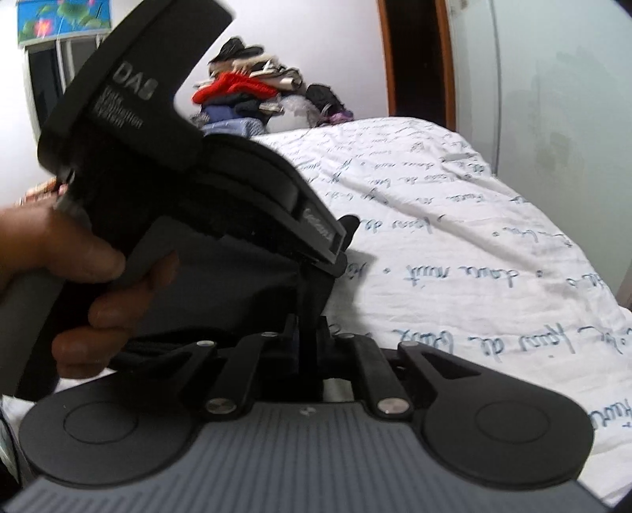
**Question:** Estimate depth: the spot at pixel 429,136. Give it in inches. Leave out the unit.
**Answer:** 19.8

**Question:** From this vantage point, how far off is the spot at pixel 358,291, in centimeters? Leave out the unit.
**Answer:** 20.4

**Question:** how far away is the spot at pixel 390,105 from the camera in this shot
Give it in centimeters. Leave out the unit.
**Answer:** 251.4

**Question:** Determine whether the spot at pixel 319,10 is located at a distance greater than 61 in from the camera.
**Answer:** yes

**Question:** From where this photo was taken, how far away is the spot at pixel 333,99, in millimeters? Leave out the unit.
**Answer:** 2397

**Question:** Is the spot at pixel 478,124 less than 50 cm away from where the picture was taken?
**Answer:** no

